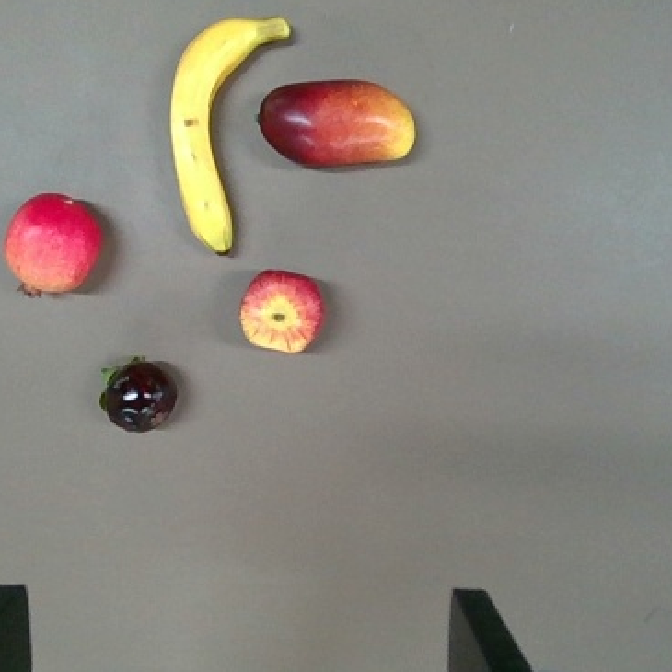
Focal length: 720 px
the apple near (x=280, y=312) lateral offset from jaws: right 7 millimetres
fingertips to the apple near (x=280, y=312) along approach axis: 404 millimetres
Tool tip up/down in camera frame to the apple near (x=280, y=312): up
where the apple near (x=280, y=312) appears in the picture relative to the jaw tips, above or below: above
